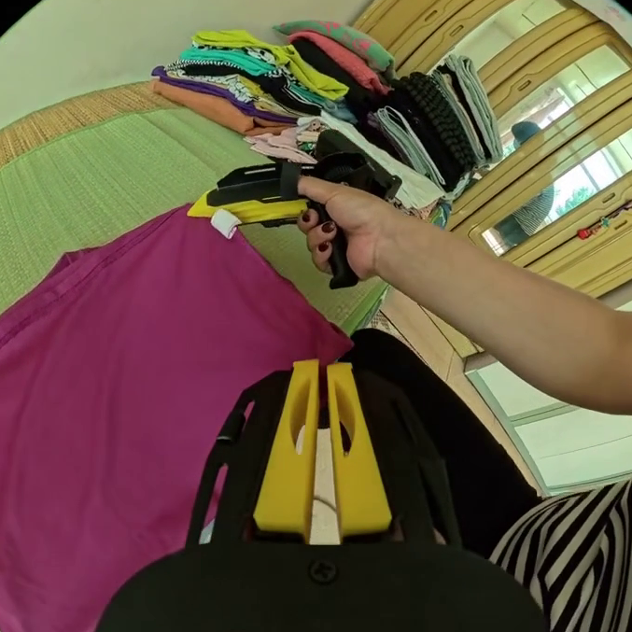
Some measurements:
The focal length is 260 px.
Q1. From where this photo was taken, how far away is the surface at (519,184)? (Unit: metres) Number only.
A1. 1.261

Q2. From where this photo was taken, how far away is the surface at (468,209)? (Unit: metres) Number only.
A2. 1.532

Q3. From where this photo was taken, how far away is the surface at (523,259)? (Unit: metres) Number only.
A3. 1.427

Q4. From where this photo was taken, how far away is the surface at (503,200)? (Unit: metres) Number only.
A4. 1.369

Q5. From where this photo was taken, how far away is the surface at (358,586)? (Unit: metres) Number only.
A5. 0.033

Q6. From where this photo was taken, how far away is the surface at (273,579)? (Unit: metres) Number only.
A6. 0.035

